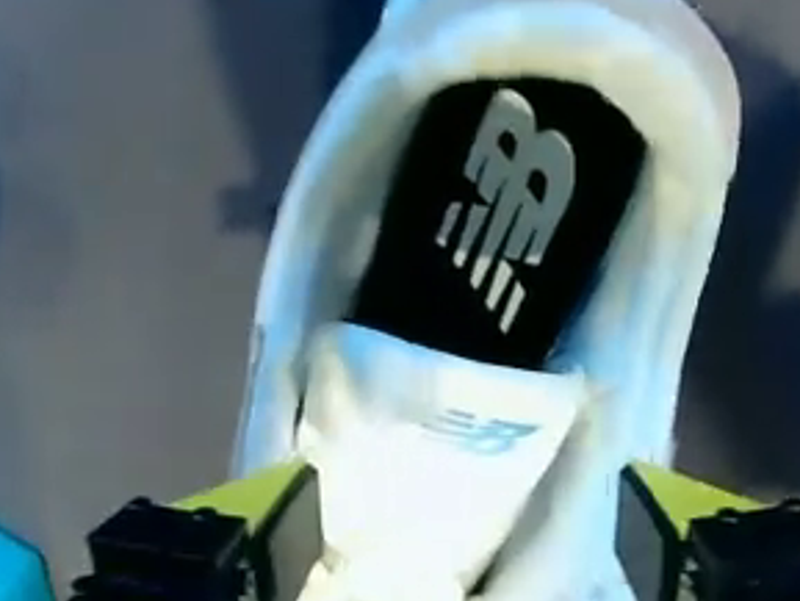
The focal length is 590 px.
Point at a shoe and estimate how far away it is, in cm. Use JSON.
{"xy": [485, 272], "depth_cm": 15.6}
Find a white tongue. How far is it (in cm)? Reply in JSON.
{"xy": [491, 430], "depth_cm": 12.3}
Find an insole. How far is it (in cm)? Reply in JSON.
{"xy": [521, 167], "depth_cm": 14.7}
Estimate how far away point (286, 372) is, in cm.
12.7
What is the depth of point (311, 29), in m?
0.177
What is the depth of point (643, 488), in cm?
9.8
